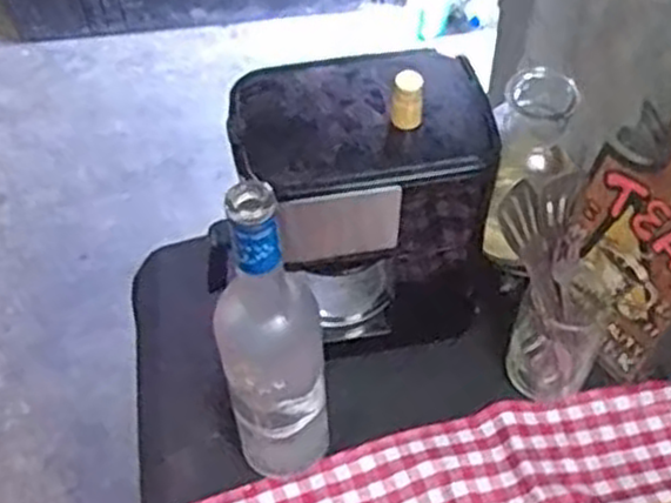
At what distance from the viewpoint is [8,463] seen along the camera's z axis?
154.7 cm

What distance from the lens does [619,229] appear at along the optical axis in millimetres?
770

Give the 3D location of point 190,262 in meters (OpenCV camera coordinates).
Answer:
(-0.143, 0.011, 0.891)

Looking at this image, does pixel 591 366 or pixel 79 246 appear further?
pixel 79 246

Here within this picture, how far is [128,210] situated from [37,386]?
0.465m

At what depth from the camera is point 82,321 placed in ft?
5.600

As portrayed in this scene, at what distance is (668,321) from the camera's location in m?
0.755

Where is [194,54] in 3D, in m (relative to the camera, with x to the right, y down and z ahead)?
(-0.359, -0.504, 2.277)

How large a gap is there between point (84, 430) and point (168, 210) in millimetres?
571

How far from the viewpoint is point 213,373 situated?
841mm

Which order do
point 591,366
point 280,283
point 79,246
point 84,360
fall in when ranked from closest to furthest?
1. point 280,283
2. point 591,366
3. point 84,360
4. point 79,246

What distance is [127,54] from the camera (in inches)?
88.36

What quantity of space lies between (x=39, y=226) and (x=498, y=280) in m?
1.297

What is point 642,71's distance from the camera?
2.631ft

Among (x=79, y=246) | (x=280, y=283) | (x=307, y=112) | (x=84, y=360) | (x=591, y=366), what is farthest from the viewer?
(x=79, y=246)

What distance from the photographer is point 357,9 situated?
2.431 m

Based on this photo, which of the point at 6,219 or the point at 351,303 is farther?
the point at 6,219

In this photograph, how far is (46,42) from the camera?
2217mm

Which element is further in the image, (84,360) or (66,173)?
(66,173)

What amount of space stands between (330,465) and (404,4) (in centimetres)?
194.1

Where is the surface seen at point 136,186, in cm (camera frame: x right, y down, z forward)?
(-43.7, -14.5, 198.6)

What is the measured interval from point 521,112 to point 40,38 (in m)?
1.792

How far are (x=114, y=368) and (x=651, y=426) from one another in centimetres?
109.0
